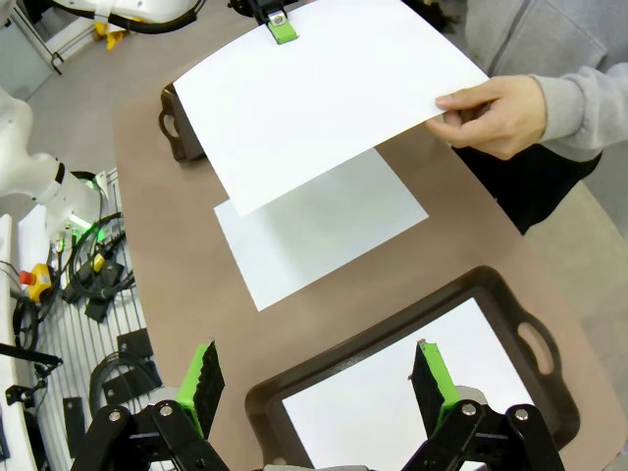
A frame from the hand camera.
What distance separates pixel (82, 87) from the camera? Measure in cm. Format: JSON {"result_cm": 238.1}
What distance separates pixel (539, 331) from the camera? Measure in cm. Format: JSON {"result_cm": 36.2}
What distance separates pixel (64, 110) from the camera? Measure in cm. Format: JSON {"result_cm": 232.8}
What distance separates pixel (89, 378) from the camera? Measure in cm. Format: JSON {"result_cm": 55.9}
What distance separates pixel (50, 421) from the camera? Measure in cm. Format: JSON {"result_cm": 55.5}
